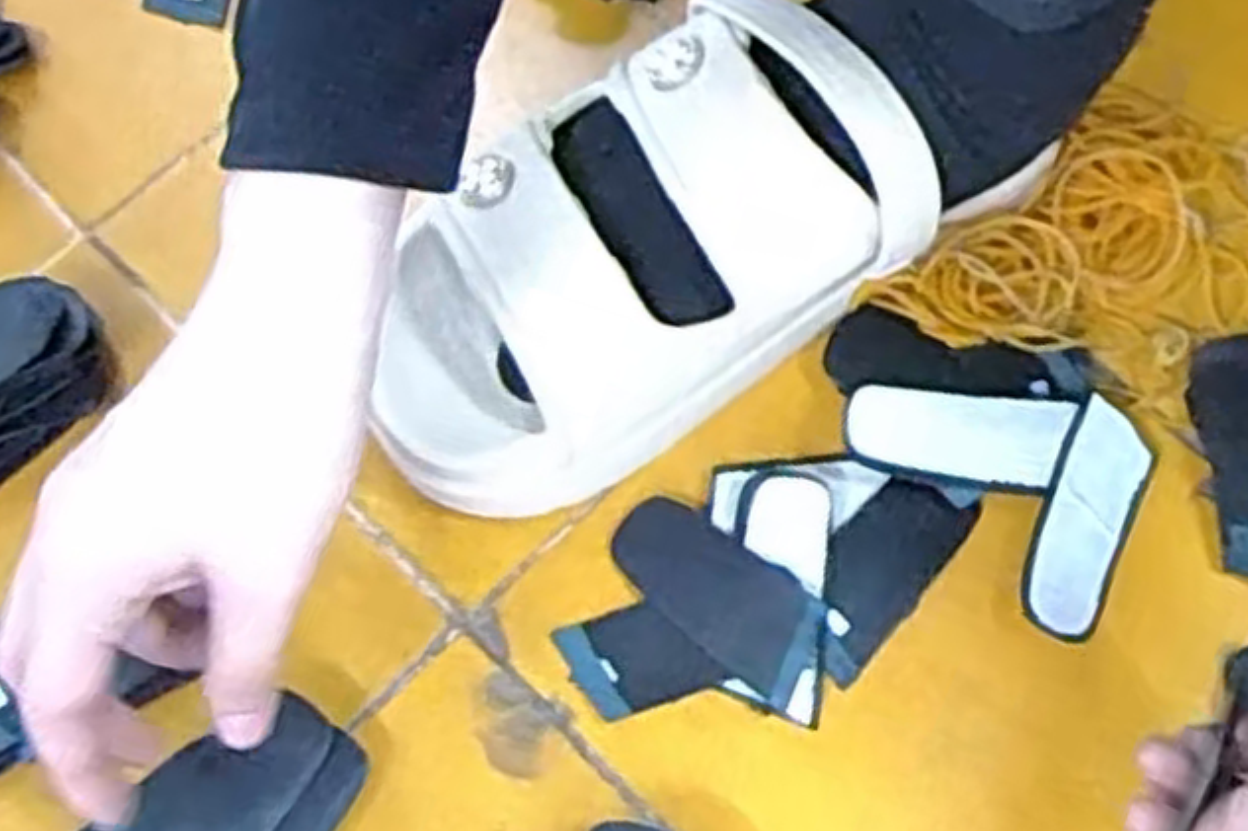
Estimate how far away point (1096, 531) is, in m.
0.430
